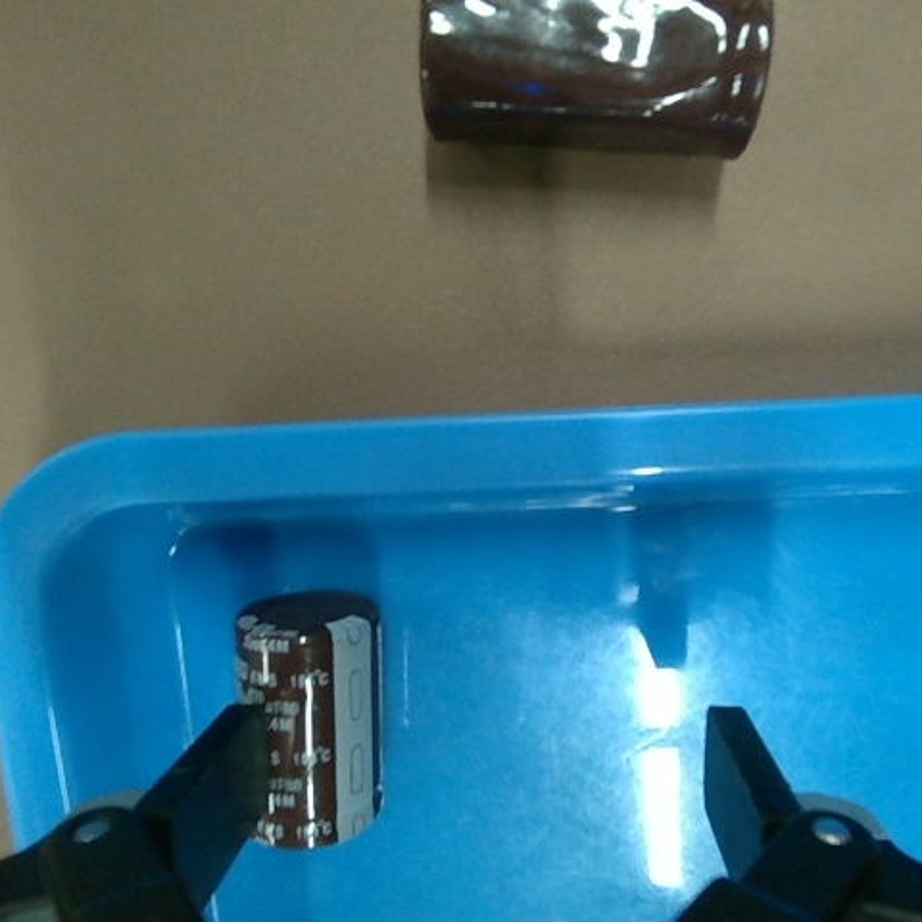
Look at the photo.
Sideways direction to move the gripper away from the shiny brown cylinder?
left
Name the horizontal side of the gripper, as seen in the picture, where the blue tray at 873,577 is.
right
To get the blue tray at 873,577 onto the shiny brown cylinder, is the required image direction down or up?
up
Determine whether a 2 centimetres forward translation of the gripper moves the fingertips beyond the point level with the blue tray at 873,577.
yep
